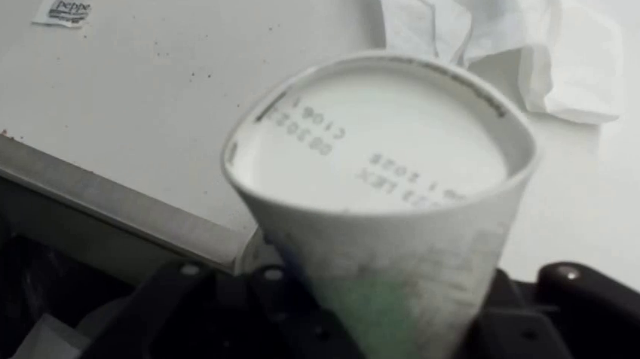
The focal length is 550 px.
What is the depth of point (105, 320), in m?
0.440
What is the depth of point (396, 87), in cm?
13.2
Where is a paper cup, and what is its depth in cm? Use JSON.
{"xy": [381, 152], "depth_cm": 12.3}
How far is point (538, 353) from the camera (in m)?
0.093
